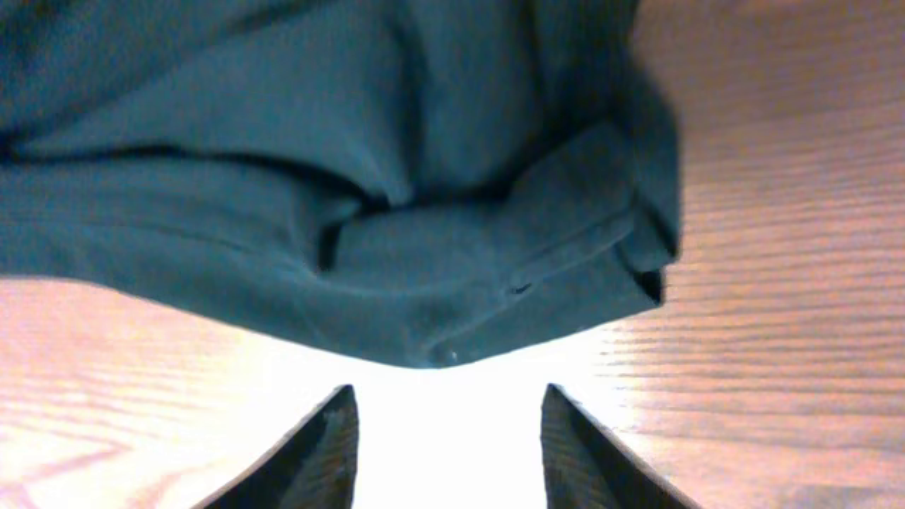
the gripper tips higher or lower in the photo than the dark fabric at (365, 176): Lower.
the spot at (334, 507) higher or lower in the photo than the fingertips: Lower.
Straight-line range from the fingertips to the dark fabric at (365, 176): 4.6 in.
